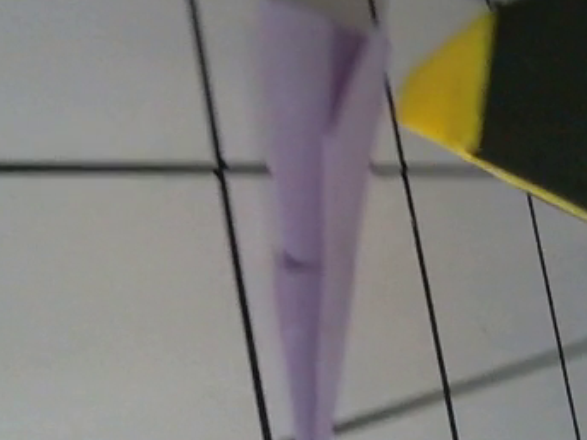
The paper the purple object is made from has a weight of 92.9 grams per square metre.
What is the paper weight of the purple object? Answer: 92.9 grams per square metre
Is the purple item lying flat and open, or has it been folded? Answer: It has been folded into a long, narrow, tapering shape.
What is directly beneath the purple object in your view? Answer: A white surface with dark lines
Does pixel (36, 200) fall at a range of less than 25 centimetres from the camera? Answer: Yes
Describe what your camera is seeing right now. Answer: A long, narrow purple object that looks like folded paper is in the middle of the view, tapering towards the bottom. Behind it is a pale surface crossed by dark lines, like a tiled floor. A black and yellow shape comes in from the upper right, and the picture is a bit blurry.
